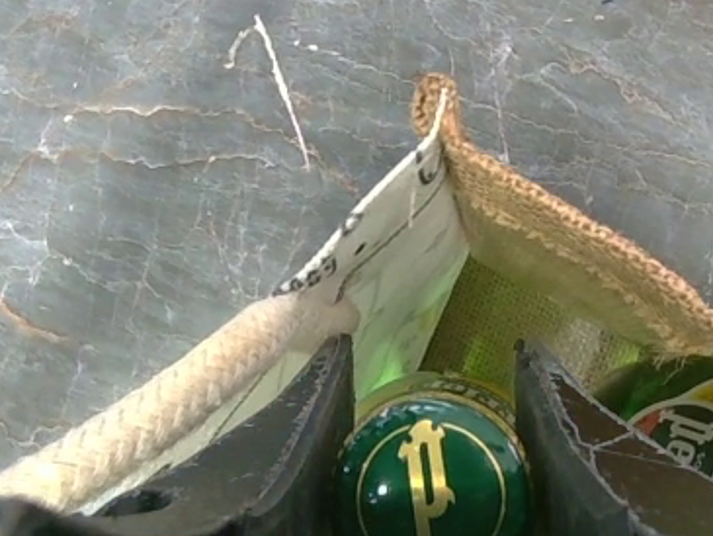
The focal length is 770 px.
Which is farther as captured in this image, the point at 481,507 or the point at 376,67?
the point at 376,67

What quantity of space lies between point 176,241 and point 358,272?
16.4cm

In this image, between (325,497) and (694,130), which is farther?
(694,130)

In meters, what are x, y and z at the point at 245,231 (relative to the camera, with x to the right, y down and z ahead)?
(-0.042, -0.014, 0.304)

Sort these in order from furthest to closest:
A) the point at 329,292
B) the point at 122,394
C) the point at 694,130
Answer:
the point at 122,394
the point at 694,130
the point at 329,292

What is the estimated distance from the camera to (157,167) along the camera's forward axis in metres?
0.31

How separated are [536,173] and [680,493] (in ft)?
0.74

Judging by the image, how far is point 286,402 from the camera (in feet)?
0.36

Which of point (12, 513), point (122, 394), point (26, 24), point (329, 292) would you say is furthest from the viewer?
point (26, 24)

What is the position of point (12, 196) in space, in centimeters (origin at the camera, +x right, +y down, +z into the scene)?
(-13.7, -2.8, 32.3)

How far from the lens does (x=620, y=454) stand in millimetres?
86

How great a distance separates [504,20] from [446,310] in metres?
0.12

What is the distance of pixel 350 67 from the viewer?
1.008ft

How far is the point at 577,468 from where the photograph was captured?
0.08m

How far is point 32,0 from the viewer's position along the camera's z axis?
1.101 feet

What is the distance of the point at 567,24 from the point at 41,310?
235 mm

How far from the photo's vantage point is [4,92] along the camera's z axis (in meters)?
0.33

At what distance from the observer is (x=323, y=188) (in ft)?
0.99

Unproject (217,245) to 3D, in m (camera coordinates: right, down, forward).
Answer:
(-0.053, -0.009, 0.305)

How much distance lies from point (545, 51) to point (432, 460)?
0.23m

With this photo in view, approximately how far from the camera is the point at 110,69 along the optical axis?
1.065ft

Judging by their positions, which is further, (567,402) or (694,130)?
(694,130)

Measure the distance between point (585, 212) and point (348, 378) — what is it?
0.593 feet
